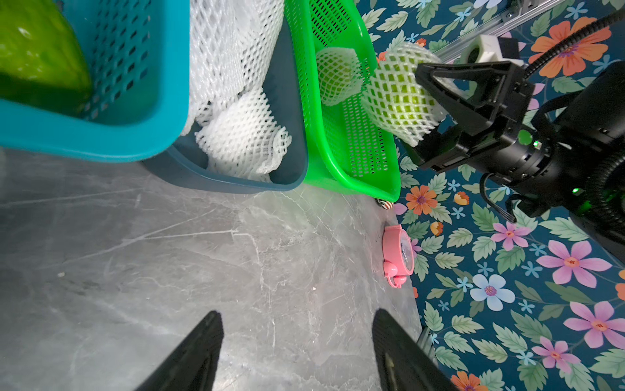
Measure the straight-line distance from the point at <387, 143> to the point at <74, 177>.
A: 0.847 meters
B: 0.225 meters
C: 0.437 meters
C: 0.437 meters
If you stretched a string from the point at <233, 319> straight to the point at <460, 220>, how long would it be?
A: 0.666 meters
B: 1.096 meters
A: 0.666 meters
Of the point at <233, 319> and the point at <45, 341>, which has the smaller depth?
A: the point at <45, 341>
B: the point at <233, 319>
A: the point at <45, 341>
Say the depth of the point at <460, 220>.
A: 0.625 meters
B: 1.070 meters
A: 0.625 meters
